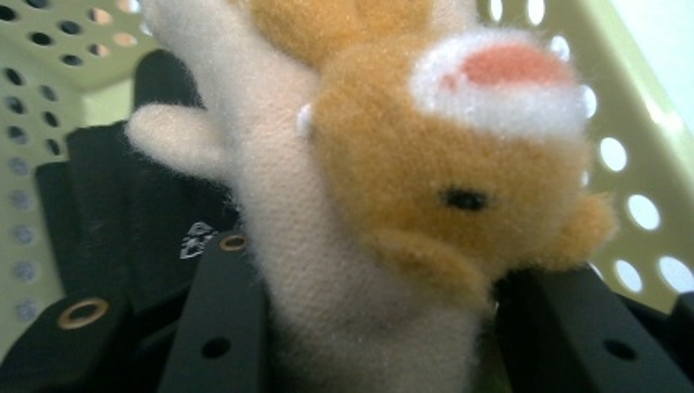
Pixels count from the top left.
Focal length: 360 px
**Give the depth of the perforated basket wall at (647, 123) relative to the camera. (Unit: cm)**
about 7.6 cm

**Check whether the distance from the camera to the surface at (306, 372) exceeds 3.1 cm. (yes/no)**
yes

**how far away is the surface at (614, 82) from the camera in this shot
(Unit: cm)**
about 8.1 cm

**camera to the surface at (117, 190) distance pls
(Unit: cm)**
about 14.0 cm

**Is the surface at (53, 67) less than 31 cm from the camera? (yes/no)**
yes

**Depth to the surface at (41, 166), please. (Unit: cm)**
about 15.6 cm

